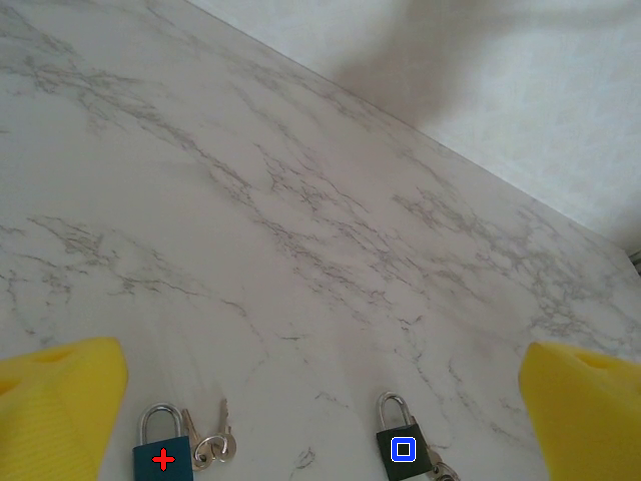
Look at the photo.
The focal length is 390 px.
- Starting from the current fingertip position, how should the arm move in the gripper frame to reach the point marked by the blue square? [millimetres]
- 50 millimeters right; 158 millimeters down; 77 millimeters forward
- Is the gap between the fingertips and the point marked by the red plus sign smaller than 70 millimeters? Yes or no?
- no
